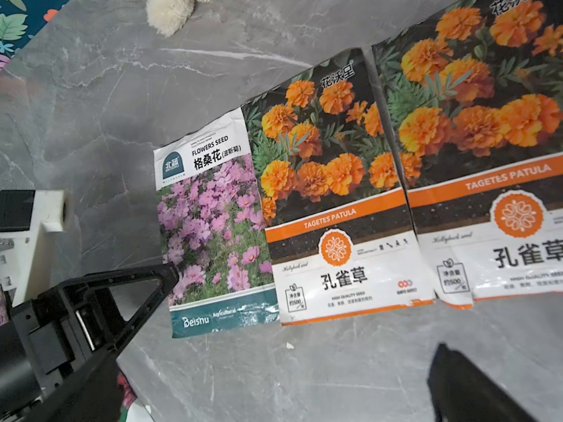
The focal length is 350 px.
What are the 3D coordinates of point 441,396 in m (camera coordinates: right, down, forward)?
(0.043, 0.046, 0.102)

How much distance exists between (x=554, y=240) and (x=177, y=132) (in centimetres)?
30.7

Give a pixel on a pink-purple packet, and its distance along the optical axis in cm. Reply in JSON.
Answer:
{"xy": [212, 215], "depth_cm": 31.7}

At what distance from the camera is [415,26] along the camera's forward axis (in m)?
0.232

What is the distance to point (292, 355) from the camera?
273mm

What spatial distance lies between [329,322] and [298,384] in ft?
0.165

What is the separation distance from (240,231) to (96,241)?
0.212 m

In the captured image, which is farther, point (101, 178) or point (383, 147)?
point (101, 178)

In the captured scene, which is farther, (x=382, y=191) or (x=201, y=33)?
(x=201, y=33)

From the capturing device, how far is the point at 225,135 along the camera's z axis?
0.313 m

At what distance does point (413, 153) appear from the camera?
231 millimetres

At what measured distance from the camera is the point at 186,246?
0.330m

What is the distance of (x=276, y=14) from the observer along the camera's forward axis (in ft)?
0.952

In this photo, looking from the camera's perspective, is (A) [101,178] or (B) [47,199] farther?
(A) [101,178]

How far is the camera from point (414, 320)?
0.231 m

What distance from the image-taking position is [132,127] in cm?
38.2

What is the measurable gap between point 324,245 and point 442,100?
12.0 centimetres

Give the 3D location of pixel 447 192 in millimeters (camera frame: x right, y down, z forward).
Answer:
(102, -12, 220)
